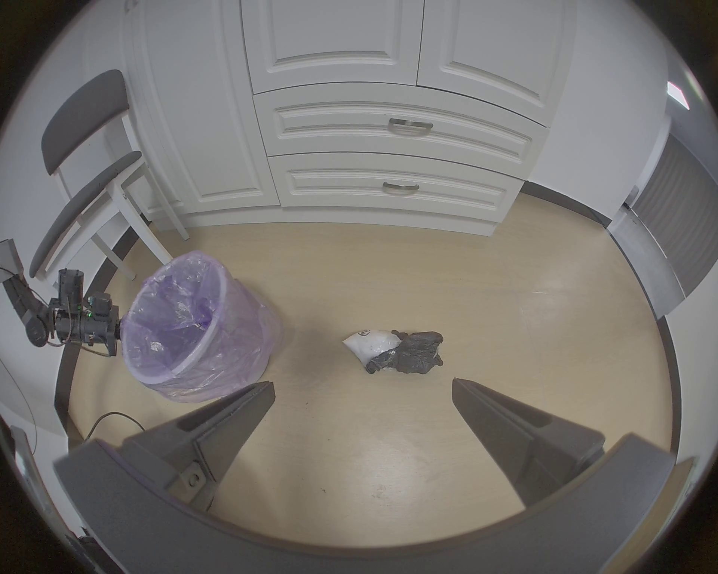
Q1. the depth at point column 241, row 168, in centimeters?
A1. 49.9

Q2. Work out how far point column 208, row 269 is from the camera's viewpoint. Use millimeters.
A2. 257

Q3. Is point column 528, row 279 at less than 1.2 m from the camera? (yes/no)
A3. yes

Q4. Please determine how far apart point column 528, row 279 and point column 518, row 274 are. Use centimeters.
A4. 4.5

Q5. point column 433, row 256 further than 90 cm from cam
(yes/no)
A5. no

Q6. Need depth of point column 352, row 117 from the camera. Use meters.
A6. 0.384

